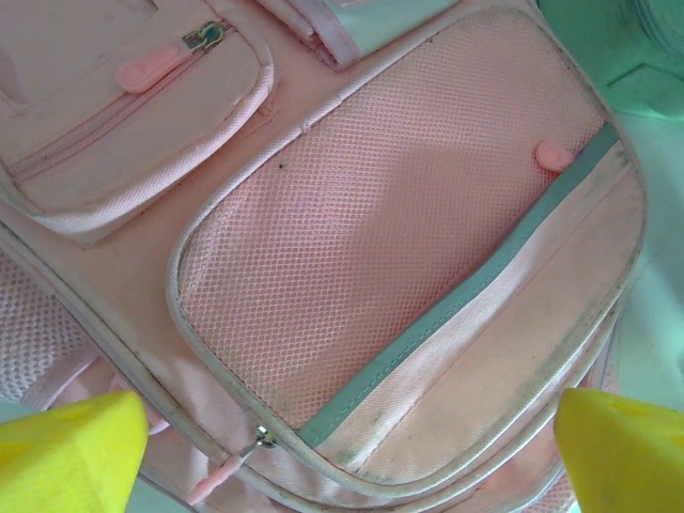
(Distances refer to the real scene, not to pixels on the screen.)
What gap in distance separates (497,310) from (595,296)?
0.052m

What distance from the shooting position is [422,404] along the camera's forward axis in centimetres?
16.8

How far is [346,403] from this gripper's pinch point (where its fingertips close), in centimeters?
6.7

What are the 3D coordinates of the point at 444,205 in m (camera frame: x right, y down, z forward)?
(0.043, -0.021, 0.180)

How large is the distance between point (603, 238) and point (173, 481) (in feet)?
0.755

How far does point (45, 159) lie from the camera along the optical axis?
0.151m

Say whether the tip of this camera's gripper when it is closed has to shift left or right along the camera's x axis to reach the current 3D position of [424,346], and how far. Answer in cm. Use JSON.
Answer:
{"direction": "right", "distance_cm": 3.1}

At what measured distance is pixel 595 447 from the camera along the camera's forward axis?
8.0 centimetres

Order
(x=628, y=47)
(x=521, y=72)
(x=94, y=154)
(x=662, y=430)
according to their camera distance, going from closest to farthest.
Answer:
(x=662, y=430)
(x=94, y=154)
(x=521, y=72)
(x=628, y=47)

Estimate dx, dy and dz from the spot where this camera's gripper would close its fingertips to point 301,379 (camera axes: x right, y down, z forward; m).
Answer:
(-0.017, 0.011, 0.062)

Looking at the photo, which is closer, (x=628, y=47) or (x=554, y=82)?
(x=554, y=82)

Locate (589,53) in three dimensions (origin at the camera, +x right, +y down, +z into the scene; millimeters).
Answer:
(216, -176, 363)

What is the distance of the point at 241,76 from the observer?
163 mm

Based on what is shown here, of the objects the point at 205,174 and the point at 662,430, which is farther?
the point at 205,174

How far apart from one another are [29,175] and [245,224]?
0.077 m

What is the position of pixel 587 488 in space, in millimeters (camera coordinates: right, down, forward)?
(49, 47, 83)

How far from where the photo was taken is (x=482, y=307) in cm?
17.8

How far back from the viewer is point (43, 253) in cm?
15.4

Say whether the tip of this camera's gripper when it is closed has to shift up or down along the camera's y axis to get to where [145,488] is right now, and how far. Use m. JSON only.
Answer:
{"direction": "down", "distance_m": 0.076}

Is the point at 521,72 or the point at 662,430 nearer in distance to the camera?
the point at 662,430

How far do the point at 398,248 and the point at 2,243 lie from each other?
5.93 inches

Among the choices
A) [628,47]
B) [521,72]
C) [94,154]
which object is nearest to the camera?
[94,154]

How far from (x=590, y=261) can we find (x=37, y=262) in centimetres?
23.5

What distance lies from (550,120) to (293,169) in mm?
133

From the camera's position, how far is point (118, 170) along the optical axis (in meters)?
0.150

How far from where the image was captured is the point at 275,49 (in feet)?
0.582

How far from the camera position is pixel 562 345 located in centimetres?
18.5
